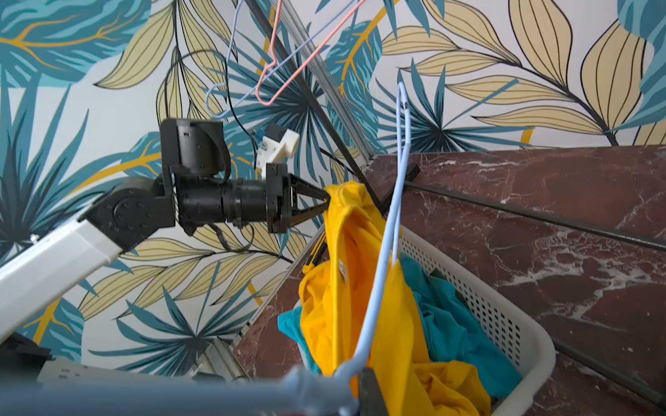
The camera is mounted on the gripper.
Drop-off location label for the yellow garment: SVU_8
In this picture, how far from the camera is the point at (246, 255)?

about 827 millimeters

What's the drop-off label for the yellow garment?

SVU_8

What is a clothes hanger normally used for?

It is used to hang up clothes.

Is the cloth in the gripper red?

No, it's yellow.

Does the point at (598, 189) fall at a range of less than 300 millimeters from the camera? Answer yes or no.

no

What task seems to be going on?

Hanging up clothes from a basket

